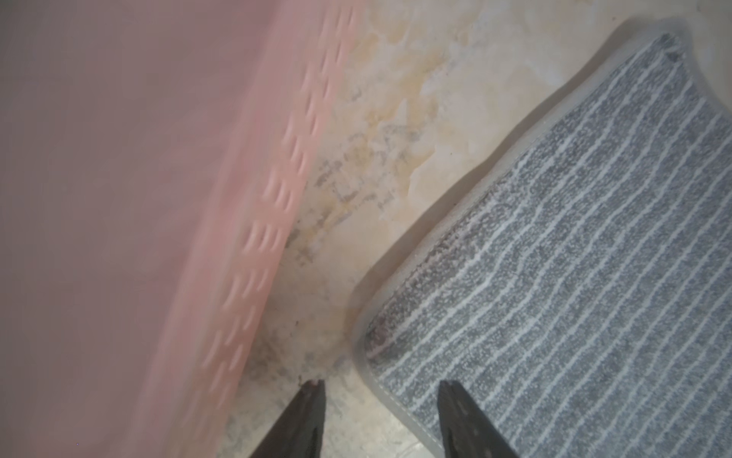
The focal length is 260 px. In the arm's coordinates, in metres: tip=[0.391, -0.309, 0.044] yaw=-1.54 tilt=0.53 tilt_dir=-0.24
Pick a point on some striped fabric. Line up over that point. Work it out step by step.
Striped fabric: pixel (565, 304)
Spot straight below the gripper: (362, 352)
Error right in the picture ≈ 0.105 m
Error up in the picture ≈ 0.017 m
Picture right, in the arm's axes = (cos(yaw), sin(yaw)) = (cos(-1.54), sin(-1.54)) = (0.031, -1.000)
Picture up, in the arm's axes = (-sin(yaw), cos(yaw)) = (1.000, 0.031)
Move = error right × picture right + error up × picture up = 0.105 × (0.031, -1.000) + 0.017 × (1.000, 0.031) = (0.020, -0.104) m
Target = tip + move = (0.391, -0.309) + (0.020, -0.104) = (0.411, -0.413) m
Length of the move = √(0.020² + (-0.104)²) = 0.106 m
Lined up already (within 0.02 m)? 0.106 ≥ 0.02, so no
